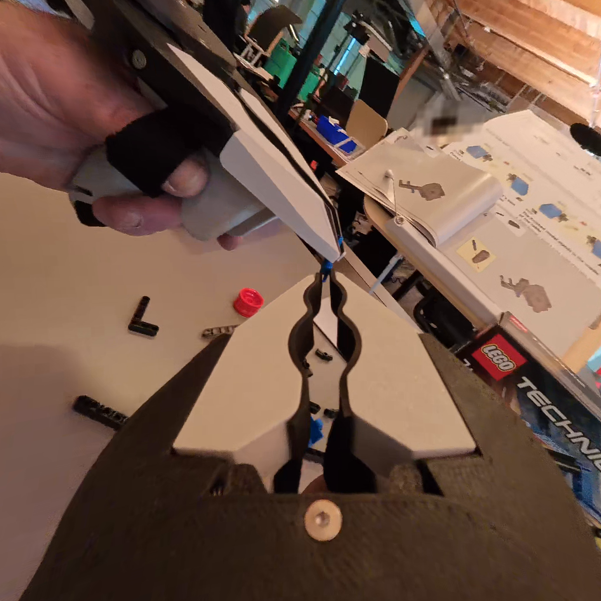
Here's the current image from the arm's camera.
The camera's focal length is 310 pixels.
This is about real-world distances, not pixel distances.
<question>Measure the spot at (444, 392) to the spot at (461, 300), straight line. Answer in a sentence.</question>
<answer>The direct distance between the spot at (444, 392) and the spot at (461, 300) works out to 32.9 cm.</answer>
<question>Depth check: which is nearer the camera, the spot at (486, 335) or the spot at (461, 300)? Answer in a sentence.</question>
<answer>Of the two, the spot at (486, 335) and the spot at (461, 300), the one nearest the camera is the spot at (486, 335).</answer>
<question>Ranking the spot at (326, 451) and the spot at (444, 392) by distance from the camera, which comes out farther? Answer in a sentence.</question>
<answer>Comparing the spot at (326, 451) with the spot at (444, 392), the object at greater depth is the spot at (326, 451).</answer>
